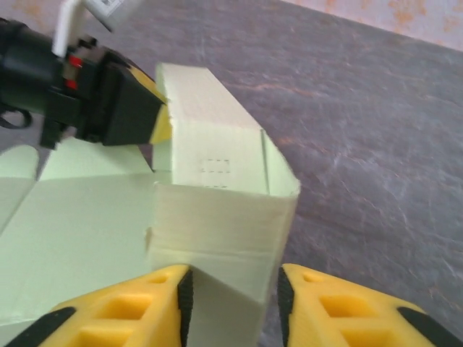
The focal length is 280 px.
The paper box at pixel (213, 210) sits 25mm from the gripper's fingertips.
